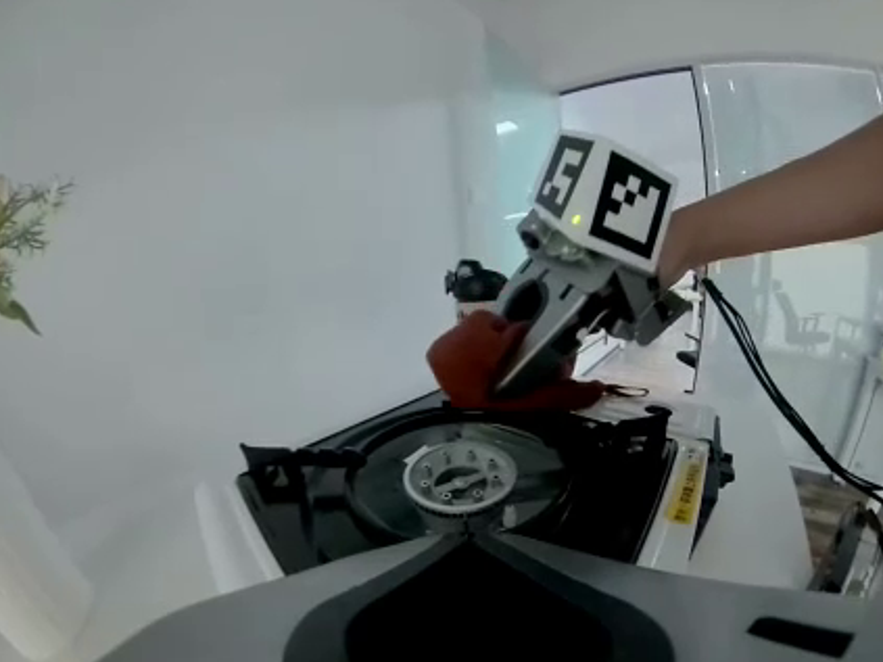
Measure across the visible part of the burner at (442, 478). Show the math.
Actual size ~ 6.7 cm
Endpoints: (403, 478), (516, 478)
Size in the image = 516 - 403 = 113 px
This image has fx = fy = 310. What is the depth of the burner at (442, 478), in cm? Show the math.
Distance from the camera = focal length * actual size / size in the image = 310 * 6.7 / 113 = 18.4 cm
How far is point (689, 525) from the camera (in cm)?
12.8
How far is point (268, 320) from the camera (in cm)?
79.6
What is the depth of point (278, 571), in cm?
11.7
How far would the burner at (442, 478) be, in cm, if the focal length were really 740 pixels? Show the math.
Distance from the camera = focal length * actual size / size in the image = 740 * 6.7 / 113 = 43.9 cm
